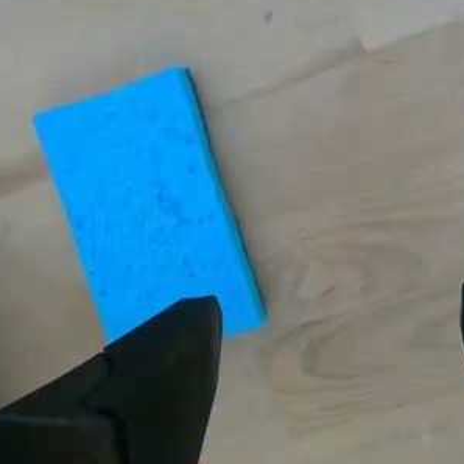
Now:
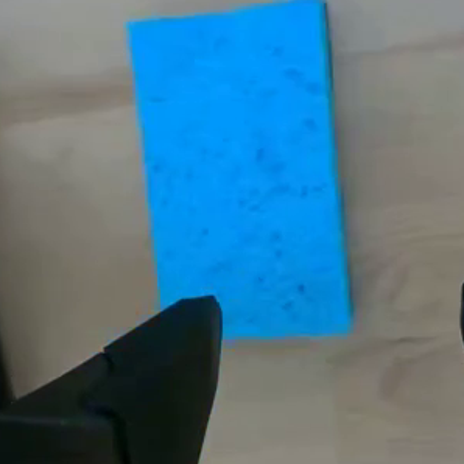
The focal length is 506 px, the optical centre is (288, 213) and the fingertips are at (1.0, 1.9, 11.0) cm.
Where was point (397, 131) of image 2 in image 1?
[268, 156]
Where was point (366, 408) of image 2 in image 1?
[294, 387]
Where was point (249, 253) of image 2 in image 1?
[167, 278]
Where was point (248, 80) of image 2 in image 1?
[137, 140]
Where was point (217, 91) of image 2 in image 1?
[115, 154]
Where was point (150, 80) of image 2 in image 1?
[61, 156]
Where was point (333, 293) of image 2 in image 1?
[242, 296]
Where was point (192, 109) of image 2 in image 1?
[98, 173]
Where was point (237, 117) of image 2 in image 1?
[135, 172]
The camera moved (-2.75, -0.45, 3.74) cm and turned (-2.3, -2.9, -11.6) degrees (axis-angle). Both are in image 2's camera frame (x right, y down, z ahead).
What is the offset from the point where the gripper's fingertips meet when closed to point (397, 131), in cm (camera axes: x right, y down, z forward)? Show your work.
Same point in image 1: (268, 156)
Lens distortion: small
With the camera's turn undone = (268, 156) rotated by (2.3, 2.9, 11.6) degrees = (307, 135)
Disparity in x = 307 - 397 = -90 px
Pixels from centre = 307 - 288 = 19 px
Depth = (focal length * move right - pixels from centre * move ahead) / disparity = (506 * (-2.75) - 19 * 3.74) / (-90) = (-1391.5 - 71.06) / (-90) = -1462.56 / (-90) = 16.3 cm
Right of the camera = (x - centre x) * depth / focal length = (397 - 288) * 16.3 / 506 = 3.5 cm
Down from the camera = (y - centre y) * depth / focal length = (131 - 213) * 16.3 / 506 = -2.6 cm
Offset = (right, down, depth) - fingertips = (3.5, -2.6, 16.3) - (1.0, 1.9, 11.0) = (2.5, -4.5, 5.3) cm
Would the fingertips close on that exact spot? no
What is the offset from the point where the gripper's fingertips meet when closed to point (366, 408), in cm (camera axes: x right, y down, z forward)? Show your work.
Same point in image 1: (294, 387)
Lens distortion: small
With the camera's turn undone = (294, 387) rotated by (2.3, 2.9, 11.6) degrees = (287, 365)
Disparity in x = 287 - 366 = -79 px
Pixels from centre = 287 - 288 = -1 px
Depth = (focal length * move right - pixels from centre * move ahead) / disparity = (506 * (-2.75) - (-1) * 3.74) / (-79) = (-1391.5 - (-3.74)) / (-79) = -1387.76 / (-79) = 17.6 cm
Right of the camera = (x - centre x) * depth / focal length = (366 - 288) * 17.6 / 506 = 2.7 cm
Down from the camera = (y - centre y) * depth / focal length = (408 - 213) * 17.6 / 506 = 6.8 cm
Offset = (right, down, depth) - fingertips = (2.7, 6.8, 17.6) - (1.0, 1.9, 11.0) = (1.7, 4.9, 6.6) cm
Would the fingertips close on that exact spot? no
